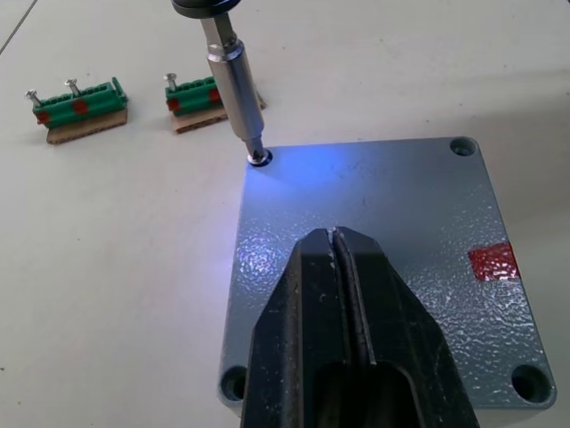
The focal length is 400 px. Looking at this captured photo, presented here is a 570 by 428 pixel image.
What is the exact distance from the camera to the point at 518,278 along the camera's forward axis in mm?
98

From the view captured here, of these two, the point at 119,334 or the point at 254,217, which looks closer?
the point at 254,217

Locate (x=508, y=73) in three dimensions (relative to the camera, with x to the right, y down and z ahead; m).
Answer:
(0.125, -0.078, 0.214)

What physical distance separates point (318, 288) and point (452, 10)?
0.832ft

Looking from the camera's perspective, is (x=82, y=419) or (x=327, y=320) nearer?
(x=327, y=320)

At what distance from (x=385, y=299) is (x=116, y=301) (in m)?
0.131

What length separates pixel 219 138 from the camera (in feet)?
0.691

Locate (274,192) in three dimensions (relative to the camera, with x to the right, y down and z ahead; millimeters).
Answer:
(-3, -6, 121)

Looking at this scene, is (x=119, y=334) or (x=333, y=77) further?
(x=333, y=77)

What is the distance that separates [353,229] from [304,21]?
0.201 meters

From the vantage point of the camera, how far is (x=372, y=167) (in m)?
0.121

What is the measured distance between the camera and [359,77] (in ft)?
0.737

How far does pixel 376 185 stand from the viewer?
4.63 inches

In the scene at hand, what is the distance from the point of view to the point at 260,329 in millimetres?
67

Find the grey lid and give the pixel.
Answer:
[373,199]

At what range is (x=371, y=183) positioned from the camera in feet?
0.388

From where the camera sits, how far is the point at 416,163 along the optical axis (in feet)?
0.394
